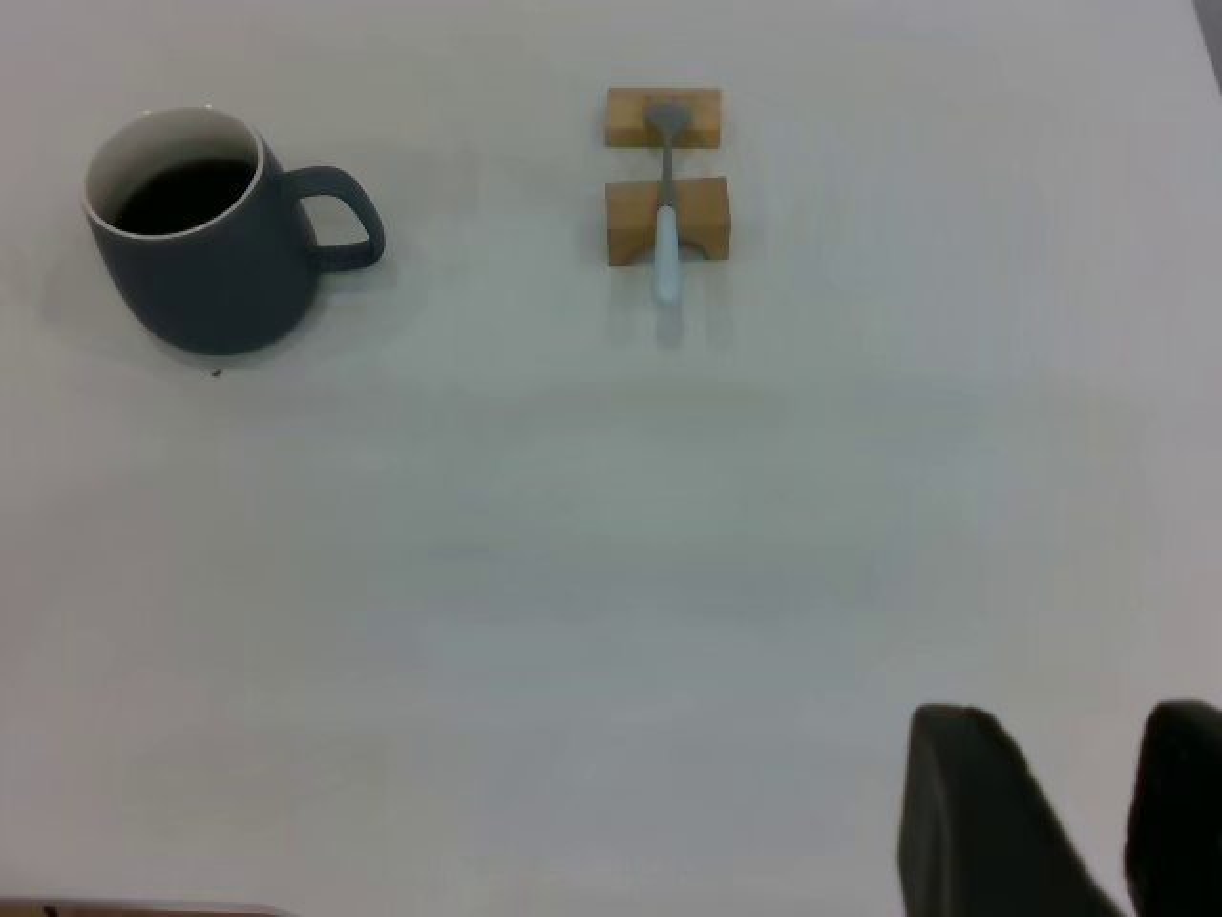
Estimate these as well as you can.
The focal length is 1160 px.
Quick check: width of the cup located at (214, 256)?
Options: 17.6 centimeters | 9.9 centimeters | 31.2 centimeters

9.9 centimeters

